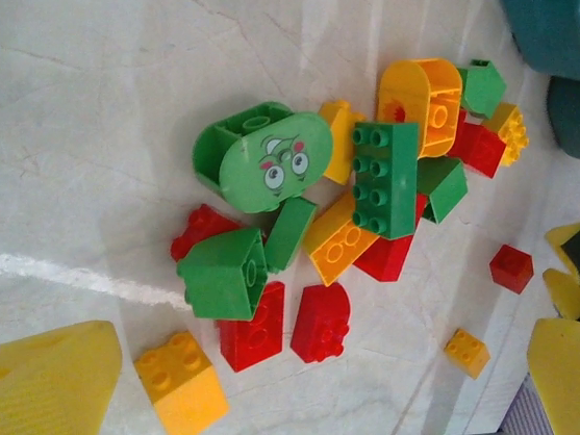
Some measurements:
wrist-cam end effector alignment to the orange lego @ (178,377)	Left 7 centimeters and down 10 centimeters.
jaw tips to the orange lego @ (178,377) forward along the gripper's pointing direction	7 centimeters.
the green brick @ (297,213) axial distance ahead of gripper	12 centimeters.
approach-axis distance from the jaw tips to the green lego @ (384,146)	13 centimeters.
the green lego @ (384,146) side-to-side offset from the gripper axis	Right 3 centimeters.
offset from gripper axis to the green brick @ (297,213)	Left 1 centimeter and down 3 centimeters.
